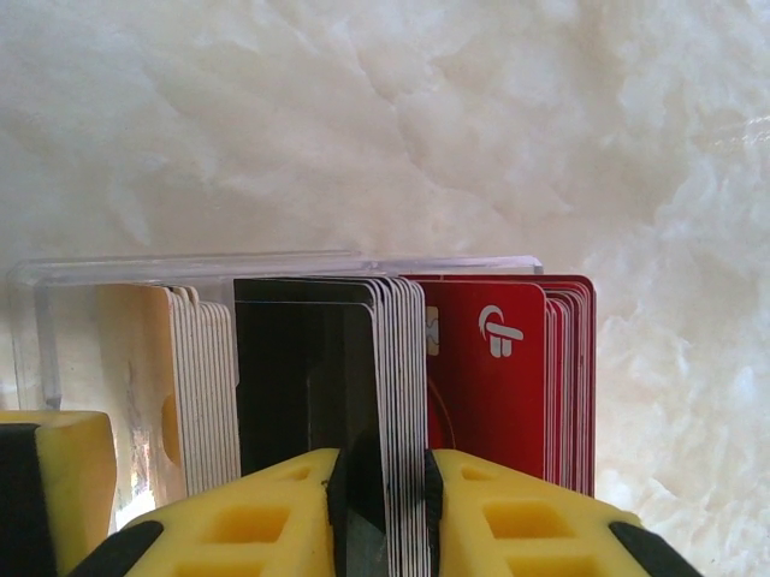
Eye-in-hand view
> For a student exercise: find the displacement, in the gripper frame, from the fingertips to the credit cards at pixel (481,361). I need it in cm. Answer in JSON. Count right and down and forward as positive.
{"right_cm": 1.9, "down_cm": -1.9, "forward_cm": 1.0}
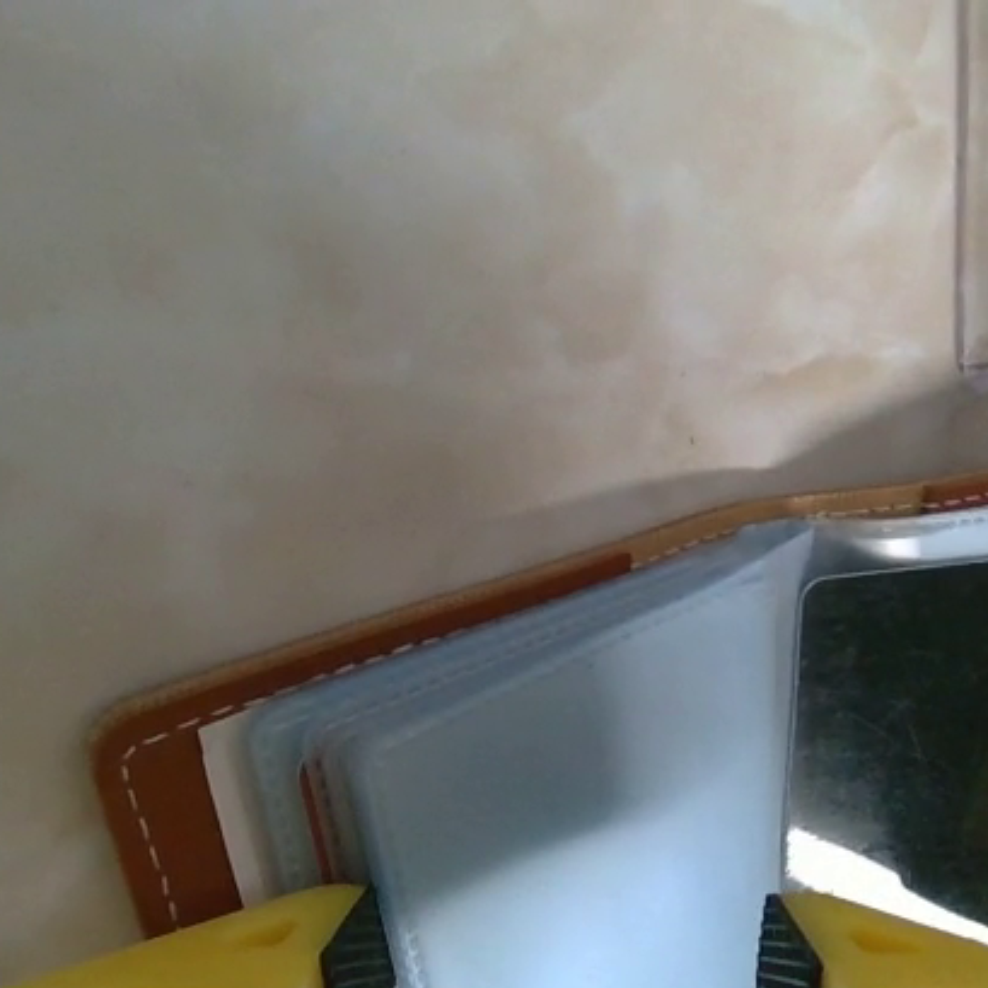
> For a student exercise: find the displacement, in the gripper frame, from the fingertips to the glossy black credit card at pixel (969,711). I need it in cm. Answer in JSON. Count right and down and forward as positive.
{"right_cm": 5.2, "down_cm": -0.2, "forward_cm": 3.7}
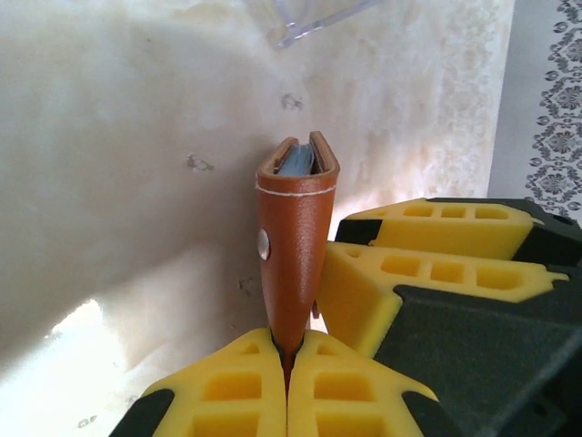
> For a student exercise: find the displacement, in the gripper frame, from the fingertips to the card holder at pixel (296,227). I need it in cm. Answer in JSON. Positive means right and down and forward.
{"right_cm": 0.2, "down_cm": -3.9, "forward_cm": -0.5}
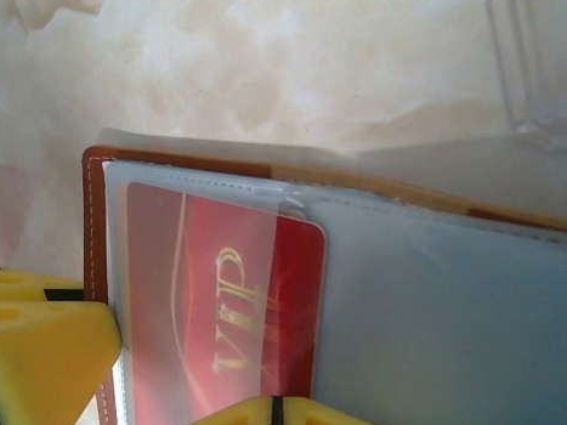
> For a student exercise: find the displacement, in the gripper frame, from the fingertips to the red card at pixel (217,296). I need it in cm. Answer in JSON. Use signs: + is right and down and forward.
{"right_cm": -1.3, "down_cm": -1.7, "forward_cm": 1.8}
